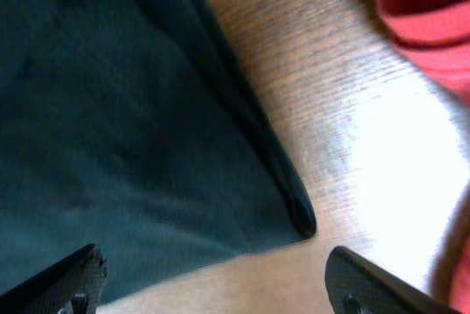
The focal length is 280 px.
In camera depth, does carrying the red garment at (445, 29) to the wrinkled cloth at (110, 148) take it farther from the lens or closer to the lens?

Farther.

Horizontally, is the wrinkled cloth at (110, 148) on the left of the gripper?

Yes.

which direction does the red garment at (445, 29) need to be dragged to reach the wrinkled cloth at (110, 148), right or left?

Left.

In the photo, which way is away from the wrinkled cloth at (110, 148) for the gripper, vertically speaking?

Down.

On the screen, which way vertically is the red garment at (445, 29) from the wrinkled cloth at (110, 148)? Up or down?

Up.

